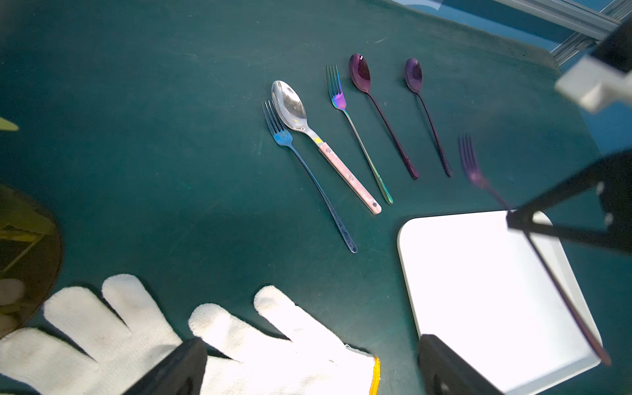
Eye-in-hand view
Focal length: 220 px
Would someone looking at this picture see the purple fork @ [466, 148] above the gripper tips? yes
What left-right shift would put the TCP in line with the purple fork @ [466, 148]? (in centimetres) 26.6 centimetres right
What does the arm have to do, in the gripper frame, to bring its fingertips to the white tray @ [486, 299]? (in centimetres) 23.8 centimetres right, 15.0 centimetres down, 15.5 centimetres forward
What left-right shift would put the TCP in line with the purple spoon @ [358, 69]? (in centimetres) 7.4 centimetres right
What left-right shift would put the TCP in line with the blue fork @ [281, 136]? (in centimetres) 3.9 centimetres left
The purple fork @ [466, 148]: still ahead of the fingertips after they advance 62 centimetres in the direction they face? no
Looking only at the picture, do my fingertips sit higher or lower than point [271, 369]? higher
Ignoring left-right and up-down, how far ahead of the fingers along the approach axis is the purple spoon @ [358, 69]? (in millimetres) around 342 millimetres
